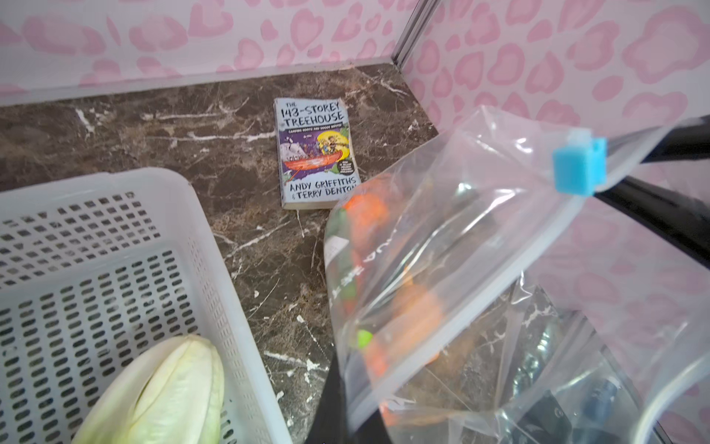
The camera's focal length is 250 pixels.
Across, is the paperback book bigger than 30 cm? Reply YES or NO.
NO
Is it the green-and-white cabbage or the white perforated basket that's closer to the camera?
The nearer one is the green-and-white cabbage.
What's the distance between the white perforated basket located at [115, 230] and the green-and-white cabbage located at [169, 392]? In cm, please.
Best guess: 16.5 cm.
